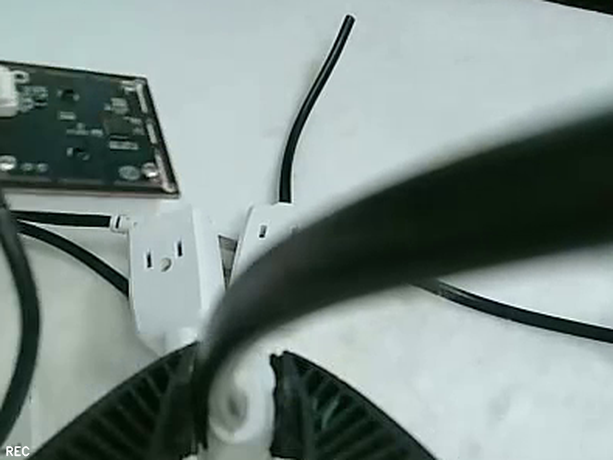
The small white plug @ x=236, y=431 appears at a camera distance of 117 millimeters.
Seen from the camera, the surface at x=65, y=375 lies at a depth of 239 millimeters.
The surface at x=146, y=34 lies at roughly 376 millimeters from the camera.
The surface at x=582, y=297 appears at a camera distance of 270 millimeters.
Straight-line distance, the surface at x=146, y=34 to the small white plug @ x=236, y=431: 303 millimeters.
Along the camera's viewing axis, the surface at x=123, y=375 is 240 millimeters out.
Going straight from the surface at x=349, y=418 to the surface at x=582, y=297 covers 190 millimeters.
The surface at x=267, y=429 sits 117 millimeters from the camera.
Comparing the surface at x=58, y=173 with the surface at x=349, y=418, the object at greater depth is the surface at x=58, y=173.
